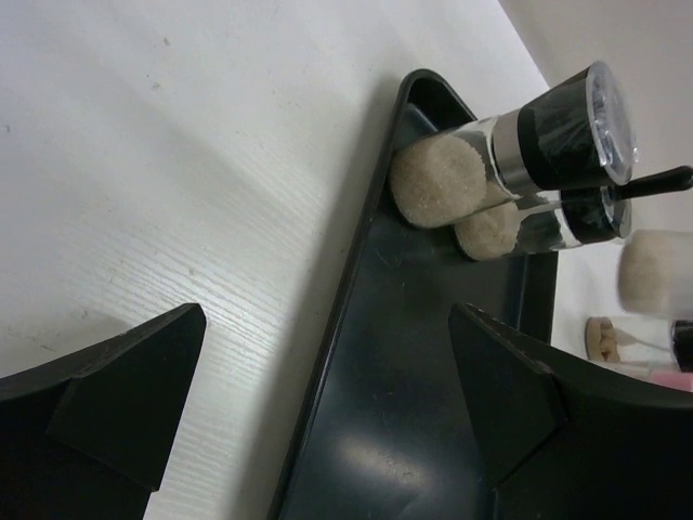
Q1. From the camera's viewpoint, is the surface at 136,397 closer in than the surface at 358,174? Yes or no?
A1. Yes

Q2. From the camera's viewpoint, is the surface at 456,200 closer in than the surface at 658,368? Yes or no?
A2. Yes

Q3. From the camera's viewpoint, is the surface at 122,358 closer in than the surface at 626,109? Yes or no?
A3. Yes

Q4. Estimate the camera's range to the surface at 158,394.
A4. Approximately 117 millimetres

Q5. Please give distance of the surface at 456,200 from the surface at 626,109.
A5. Approximately 99 millimetres

Q6. What's the length of the vector from the surface at 122,358 to the surface at 358,174?
A6. Approximately 203 millimetres

